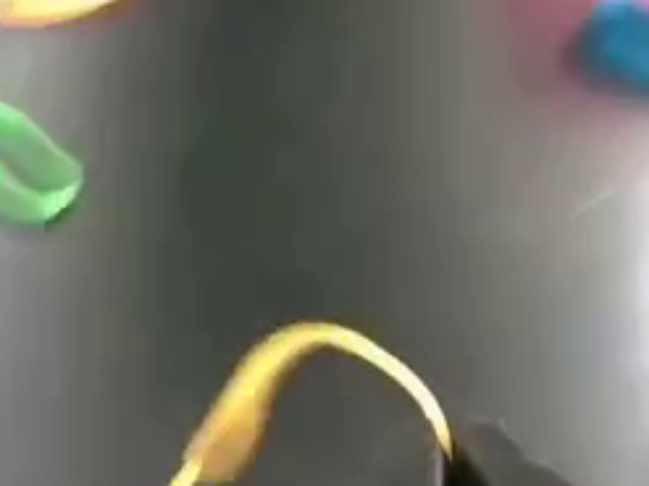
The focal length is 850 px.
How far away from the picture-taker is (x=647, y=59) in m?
0.385

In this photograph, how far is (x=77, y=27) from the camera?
294mm

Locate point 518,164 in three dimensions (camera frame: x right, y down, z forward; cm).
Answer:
(7.5, -3.0, 32.7)

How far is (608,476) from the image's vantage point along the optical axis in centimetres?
26.6

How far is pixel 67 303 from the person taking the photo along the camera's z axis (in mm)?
242

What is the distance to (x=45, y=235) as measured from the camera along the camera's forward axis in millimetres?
250

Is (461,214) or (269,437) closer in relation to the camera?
(269,437)

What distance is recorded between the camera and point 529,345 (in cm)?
28.3

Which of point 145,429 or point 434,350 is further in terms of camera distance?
point 434,350

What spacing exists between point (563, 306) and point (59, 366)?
0.169m

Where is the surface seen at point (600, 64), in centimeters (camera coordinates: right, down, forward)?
(12.2, -7.8, 37.6)

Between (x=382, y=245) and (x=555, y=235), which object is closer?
(x=382, y=245)

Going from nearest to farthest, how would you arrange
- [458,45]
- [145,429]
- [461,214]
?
[145,429]
[461,214]
[458,45]

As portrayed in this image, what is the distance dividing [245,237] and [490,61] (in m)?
0.143

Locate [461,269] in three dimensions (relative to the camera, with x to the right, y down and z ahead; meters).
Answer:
(0.047, 0.009, 0.291)

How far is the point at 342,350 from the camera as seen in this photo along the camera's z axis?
260 millimetres

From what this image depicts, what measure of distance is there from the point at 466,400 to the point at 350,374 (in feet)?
0.127

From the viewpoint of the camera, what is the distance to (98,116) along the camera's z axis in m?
0.278

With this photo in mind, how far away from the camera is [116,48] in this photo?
29.5 centimetres

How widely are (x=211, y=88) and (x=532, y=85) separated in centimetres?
13.6

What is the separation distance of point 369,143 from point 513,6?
0.384ft

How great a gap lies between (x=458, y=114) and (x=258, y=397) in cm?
14.6

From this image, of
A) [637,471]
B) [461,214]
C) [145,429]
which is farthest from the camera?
[461,214]
